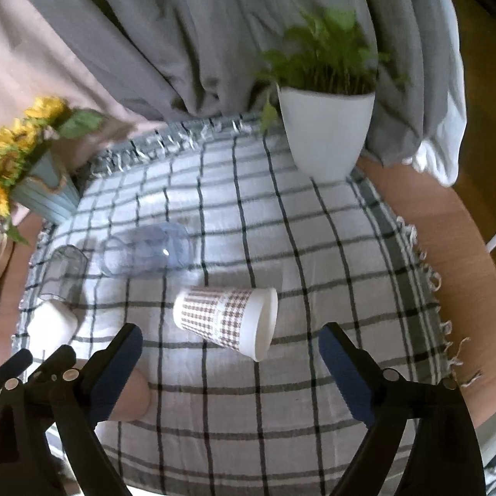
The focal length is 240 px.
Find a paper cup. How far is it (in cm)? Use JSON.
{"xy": [236, 318], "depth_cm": 19.7}
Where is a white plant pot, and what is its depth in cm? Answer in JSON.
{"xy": [326, 127], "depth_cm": 24.8}
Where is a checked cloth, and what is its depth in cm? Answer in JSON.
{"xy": [230, 425], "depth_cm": 20.3}
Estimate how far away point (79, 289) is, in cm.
32.9
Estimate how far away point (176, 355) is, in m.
0.253
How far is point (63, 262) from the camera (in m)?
0.311
